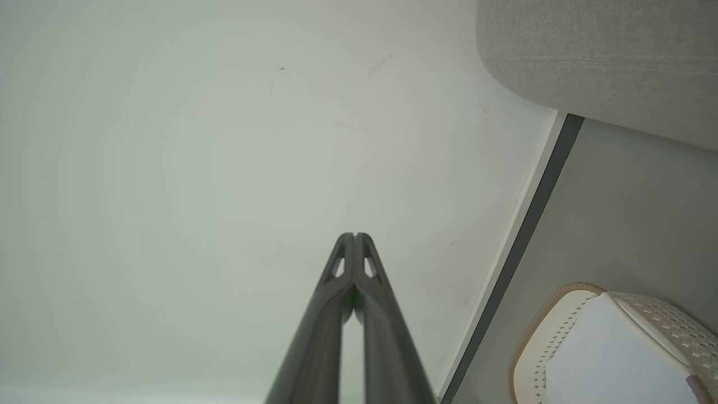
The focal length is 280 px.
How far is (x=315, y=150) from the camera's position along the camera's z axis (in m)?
0.534

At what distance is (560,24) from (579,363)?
1.618 feet

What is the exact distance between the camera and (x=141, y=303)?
2.230ft

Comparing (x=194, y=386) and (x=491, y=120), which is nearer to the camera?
(x=491, y=120)

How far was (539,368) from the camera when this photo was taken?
1.534 ft

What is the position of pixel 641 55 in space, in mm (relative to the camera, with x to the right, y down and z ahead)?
(172, -101, 149)

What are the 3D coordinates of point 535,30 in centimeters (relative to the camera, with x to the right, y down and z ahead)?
(15.5, -16.7, 22.4)

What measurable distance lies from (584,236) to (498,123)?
0.936 ft

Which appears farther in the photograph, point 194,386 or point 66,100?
point 194,386

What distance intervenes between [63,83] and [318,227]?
525mm

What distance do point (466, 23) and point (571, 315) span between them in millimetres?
506

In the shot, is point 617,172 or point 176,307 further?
point 176,307

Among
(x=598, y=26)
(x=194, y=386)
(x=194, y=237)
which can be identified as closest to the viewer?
(x=598, y=26)

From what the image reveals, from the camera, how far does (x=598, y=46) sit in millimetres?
173

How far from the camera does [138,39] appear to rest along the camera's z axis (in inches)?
16.81

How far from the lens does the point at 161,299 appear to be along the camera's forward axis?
68.1 cm

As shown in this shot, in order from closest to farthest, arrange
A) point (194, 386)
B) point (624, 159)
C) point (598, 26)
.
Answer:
point (598, 26) → point (624, 159) → point (194, 386)

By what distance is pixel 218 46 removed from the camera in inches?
17.48

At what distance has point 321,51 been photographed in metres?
0.457

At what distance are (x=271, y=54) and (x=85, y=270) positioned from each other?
66.2cm

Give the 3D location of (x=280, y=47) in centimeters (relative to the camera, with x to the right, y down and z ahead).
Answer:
(-12.8, -29.5, 45.1)

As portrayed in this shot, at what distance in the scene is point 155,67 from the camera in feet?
1.471

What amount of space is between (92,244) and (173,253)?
175 mm
